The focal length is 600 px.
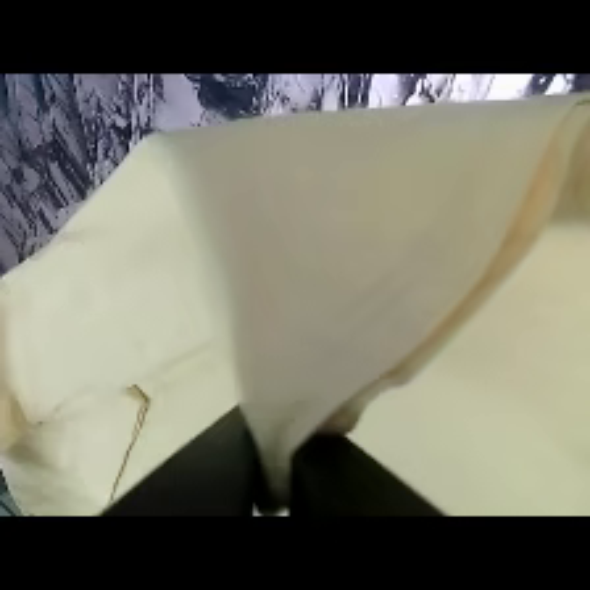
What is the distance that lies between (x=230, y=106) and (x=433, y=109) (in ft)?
0.359

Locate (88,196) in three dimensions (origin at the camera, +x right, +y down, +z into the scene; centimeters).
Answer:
(-11.4, -8.9, 40.9)

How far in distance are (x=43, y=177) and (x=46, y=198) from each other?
0.052ft

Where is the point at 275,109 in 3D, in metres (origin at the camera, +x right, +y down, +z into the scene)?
(0.008, -0.102, 0.282)

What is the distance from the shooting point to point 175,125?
329 mm

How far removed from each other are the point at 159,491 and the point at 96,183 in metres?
0.331

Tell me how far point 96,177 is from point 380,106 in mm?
216

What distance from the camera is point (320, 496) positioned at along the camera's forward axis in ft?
0.355

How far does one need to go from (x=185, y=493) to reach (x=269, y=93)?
22.4 centimetres

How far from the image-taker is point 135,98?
341mm

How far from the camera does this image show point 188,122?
0.322m

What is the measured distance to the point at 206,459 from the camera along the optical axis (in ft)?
0.382

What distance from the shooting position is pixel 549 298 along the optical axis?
22.9 centimetres

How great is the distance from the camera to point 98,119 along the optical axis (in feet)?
1.215

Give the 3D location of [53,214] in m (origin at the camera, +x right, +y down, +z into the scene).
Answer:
(-0.150, -0.083, 0.446)

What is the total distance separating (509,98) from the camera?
216 mm

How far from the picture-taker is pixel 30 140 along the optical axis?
16.98 inches
